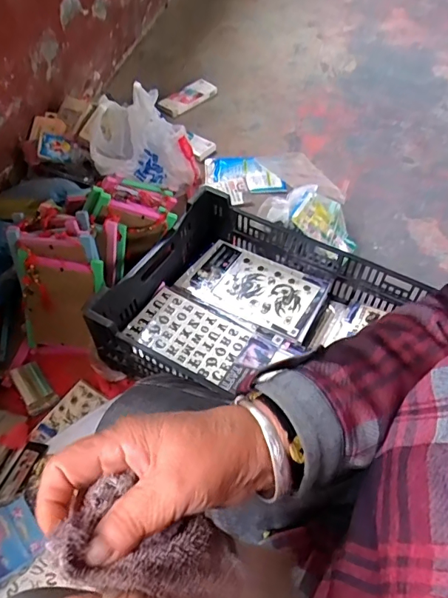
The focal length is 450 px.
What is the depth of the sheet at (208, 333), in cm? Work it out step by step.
Edge pixels: (142, 309), (253, 373)
Actual span: about 25.2 cm
Span in the image = sqrt((253 - 142)^2 + (373 - 309)^2) = 128 px
Depth = focal length * actual span / span in the image = 450 * 25.2 / 128 = 88.6 cm
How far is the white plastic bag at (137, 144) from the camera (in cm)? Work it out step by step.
Edge pixels: (139, 82), (139, 181)
Actual span: about 24.4 cm
Span in the image = 181 - 82 = 99 px
Depth = focal length * actual span / span in the image = 450 * 24.4 / 99 = 110.9 cm
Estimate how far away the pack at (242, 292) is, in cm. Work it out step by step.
Edge pixels: (189, 266), (315, 317)
Actual span: about 29.1 cm
Span in the image = sqrt((315 - 189)^2 + (317 - 266)^2) = 136 px
Depth = focal length * actual span / span in the image = 450 * 29.1 / 136 = 96.3 cm
